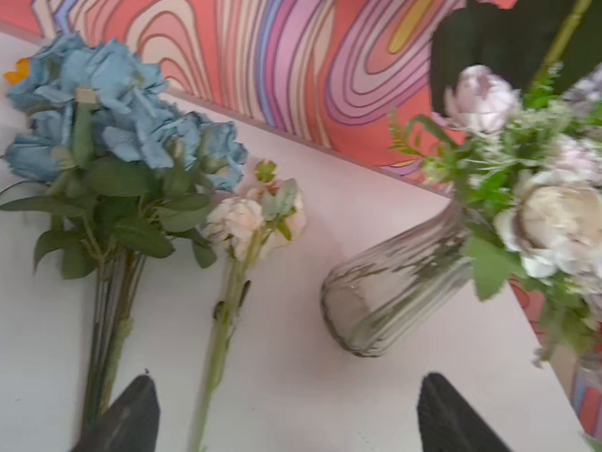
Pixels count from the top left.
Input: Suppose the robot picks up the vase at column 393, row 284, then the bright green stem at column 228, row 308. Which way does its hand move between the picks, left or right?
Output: left
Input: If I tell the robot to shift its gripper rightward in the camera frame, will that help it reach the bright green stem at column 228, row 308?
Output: no
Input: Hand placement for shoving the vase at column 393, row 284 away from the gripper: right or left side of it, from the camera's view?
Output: left
